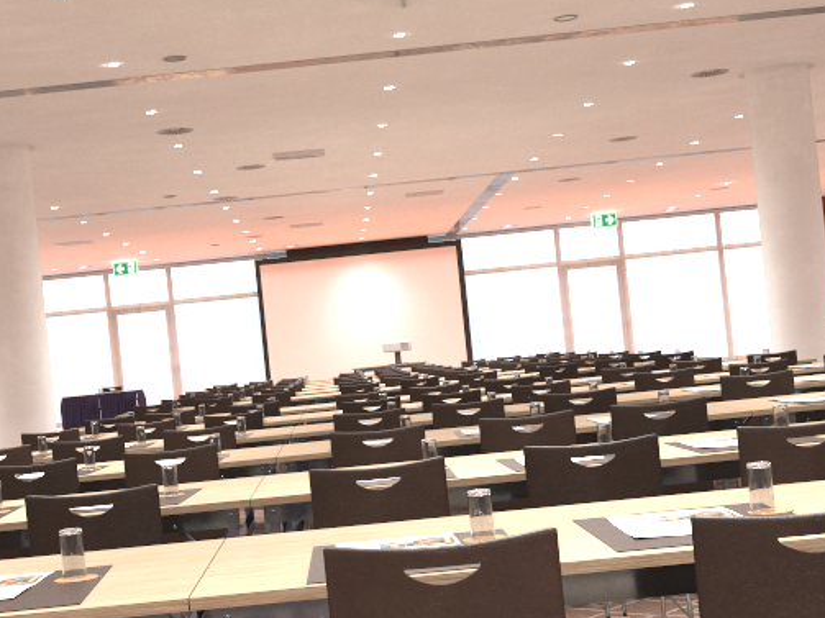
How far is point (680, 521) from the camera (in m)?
3.314
